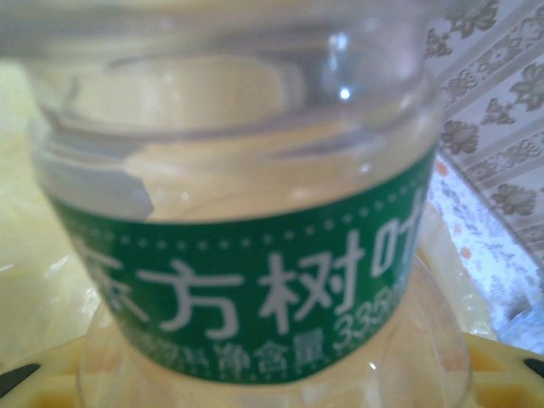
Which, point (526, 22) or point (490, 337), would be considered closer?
point (526, 22)

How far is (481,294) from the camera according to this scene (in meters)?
0.491

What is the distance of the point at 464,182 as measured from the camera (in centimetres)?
56.6

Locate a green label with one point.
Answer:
(246, 289)

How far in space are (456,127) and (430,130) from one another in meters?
0.040

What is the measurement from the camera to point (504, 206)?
0.578 metres

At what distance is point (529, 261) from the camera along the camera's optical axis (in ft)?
1.819

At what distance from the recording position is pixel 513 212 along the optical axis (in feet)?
1.874

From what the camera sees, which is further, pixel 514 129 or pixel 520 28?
pixel 514 129

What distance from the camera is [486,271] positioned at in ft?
1.674

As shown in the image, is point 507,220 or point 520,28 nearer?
point 520,28

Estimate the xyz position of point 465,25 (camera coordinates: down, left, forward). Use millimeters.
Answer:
(-254, -271, 466)

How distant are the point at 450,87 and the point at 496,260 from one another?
11.34 inches

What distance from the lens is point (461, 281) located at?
1.591 feet

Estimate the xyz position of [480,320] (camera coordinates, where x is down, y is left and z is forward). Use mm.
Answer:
(166, -297, 472)

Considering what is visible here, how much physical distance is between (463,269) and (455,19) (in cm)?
36.6

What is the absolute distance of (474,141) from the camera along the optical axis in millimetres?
549

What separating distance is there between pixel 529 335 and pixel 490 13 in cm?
46.7
